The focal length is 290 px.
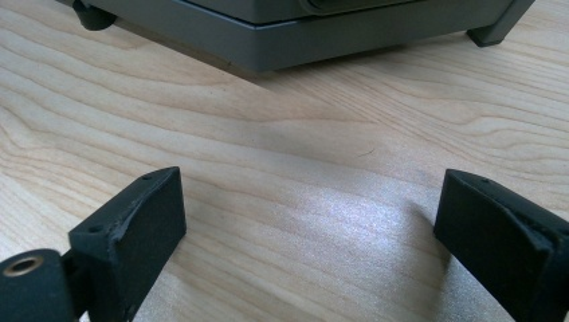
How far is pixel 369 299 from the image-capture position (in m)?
0.097

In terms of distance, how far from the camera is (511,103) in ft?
0.450

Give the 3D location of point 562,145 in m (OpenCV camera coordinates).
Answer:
(0.122, -0.007, 0.127)

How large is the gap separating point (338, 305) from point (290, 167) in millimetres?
54

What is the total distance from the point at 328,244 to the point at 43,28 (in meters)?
0.197

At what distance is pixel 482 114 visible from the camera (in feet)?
0.440

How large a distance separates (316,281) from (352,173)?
4.5cm

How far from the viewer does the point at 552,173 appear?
12.1 cm

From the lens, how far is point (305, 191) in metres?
0.117

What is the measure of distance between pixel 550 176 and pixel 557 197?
0.40 inches

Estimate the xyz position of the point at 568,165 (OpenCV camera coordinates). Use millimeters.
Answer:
(121, 2, 123)

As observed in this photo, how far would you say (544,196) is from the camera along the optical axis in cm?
11.5

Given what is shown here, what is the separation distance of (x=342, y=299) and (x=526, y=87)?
0.136m

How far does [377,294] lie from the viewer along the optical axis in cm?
9.8

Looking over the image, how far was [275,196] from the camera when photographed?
116mm

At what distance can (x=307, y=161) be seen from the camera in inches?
4.85

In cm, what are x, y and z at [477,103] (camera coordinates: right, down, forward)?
(9.1, -2.7, 13.7)
